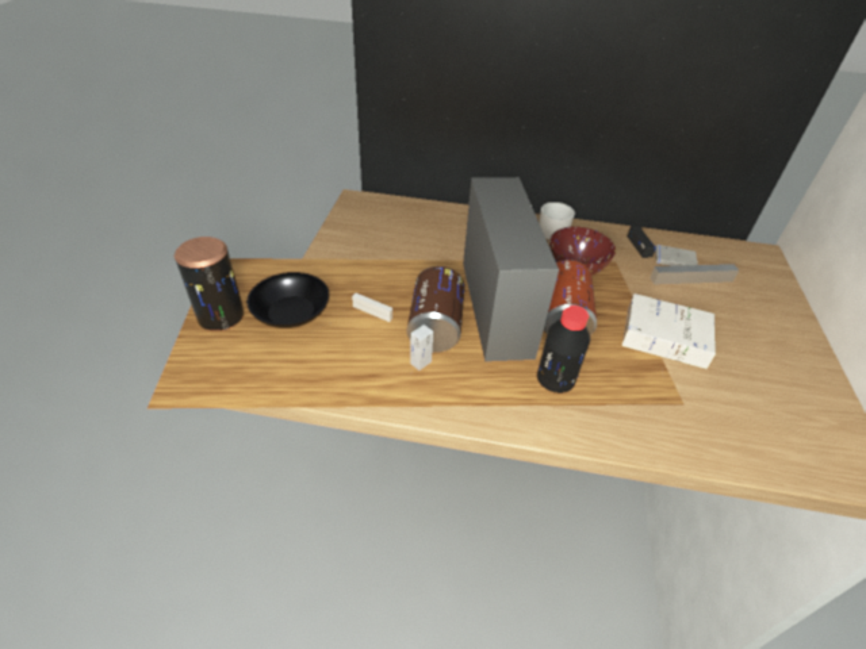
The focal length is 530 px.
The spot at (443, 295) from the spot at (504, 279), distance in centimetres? 11.3
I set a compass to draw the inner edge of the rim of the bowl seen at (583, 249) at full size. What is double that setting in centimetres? 10.2
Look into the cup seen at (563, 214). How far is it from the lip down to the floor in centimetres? 3.7
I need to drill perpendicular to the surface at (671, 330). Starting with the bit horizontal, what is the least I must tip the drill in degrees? 90
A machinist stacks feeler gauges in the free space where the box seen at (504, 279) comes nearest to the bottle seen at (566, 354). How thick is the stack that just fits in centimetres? 1.3
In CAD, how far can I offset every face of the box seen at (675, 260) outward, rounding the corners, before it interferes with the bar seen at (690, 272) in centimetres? 1.6
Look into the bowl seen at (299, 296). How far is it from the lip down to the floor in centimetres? 2.7
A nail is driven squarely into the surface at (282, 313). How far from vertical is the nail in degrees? 0
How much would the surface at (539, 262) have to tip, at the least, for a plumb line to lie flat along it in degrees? 88
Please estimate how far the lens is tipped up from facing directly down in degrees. 46
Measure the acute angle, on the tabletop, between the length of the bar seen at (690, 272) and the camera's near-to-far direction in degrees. 82
